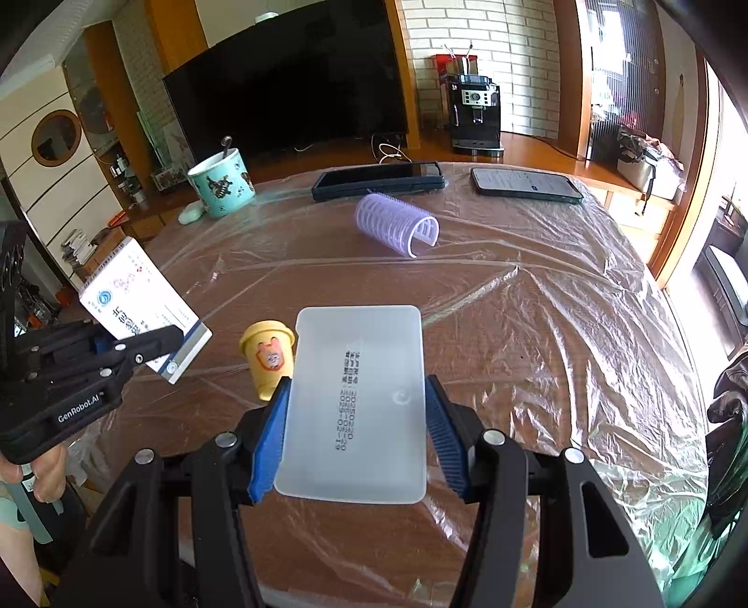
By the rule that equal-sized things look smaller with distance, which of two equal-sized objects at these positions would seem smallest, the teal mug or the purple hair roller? The teal mug.
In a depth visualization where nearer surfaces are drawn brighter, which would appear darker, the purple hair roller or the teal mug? The teal mug.
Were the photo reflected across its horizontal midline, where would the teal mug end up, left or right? Left.
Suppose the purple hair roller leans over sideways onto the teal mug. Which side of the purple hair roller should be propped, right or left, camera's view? Left.
